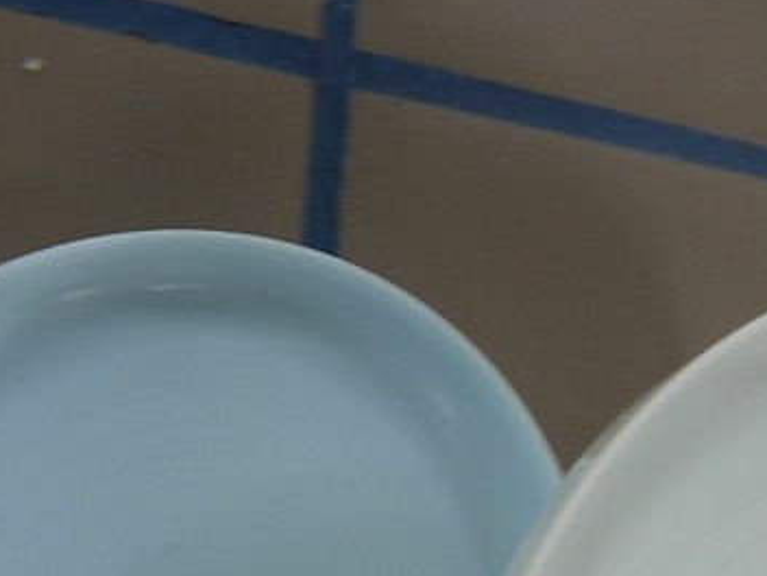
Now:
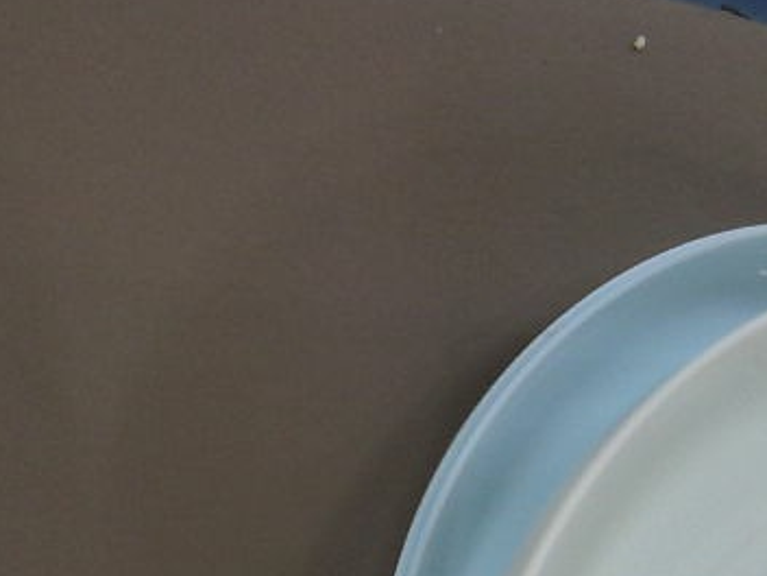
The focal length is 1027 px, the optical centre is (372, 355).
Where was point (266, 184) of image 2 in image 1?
out of view
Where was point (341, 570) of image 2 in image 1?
out of view
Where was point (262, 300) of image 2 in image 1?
out of view
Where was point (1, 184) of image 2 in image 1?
out of view
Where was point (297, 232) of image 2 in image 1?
out of view
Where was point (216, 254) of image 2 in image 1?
out of view
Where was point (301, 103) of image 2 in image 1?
out of view
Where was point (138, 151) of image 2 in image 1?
out of view
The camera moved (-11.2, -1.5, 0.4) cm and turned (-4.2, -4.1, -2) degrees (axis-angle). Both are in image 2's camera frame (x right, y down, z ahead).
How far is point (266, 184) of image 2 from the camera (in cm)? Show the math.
In image 1: out of view, so can't triangulate
Estimated depth ≈ 19.7 cm
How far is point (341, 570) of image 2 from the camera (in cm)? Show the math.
In image 1: out of view, so can't triangulate
Estimated depth ≈ 20.5 cm
